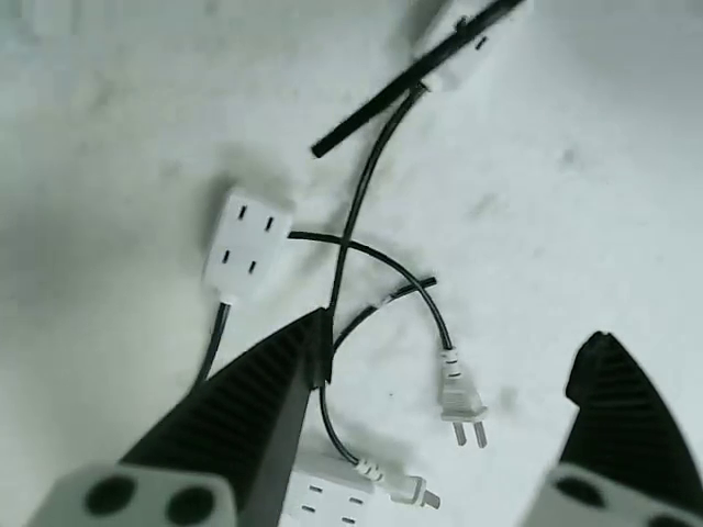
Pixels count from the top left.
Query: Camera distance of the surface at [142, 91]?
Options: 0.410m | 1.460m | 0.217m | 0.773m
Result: 0.217m
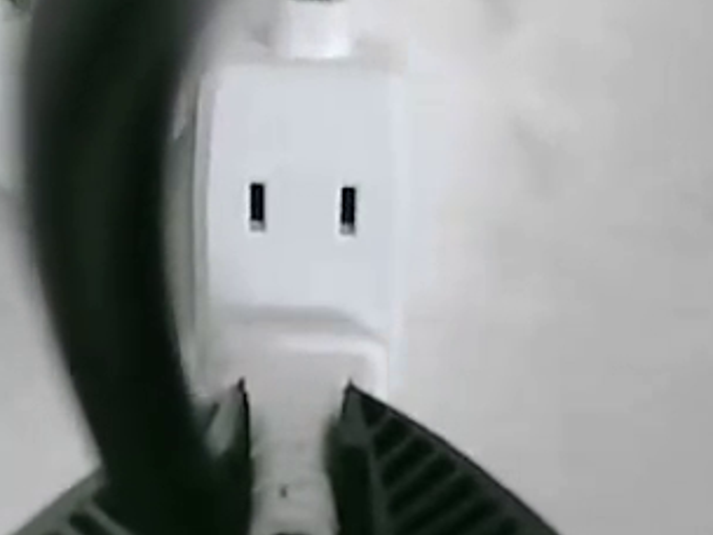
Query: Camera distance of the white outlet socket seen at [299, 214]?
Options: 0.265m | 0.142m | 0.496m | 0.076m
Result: 0.142m
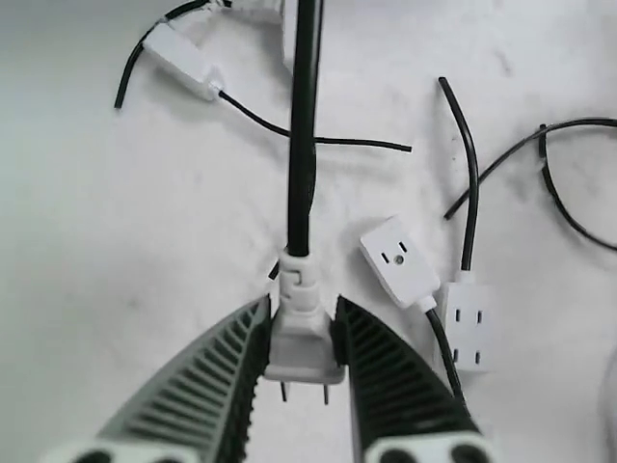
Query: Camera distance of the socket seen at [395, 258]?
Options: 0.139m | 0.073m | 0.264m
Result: 0.264m
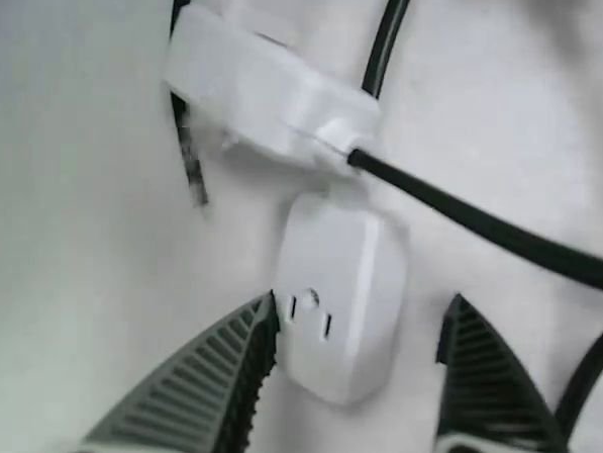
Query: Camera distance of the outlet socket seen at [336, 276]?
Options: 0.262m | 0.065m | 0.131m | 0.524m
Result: 0.131m
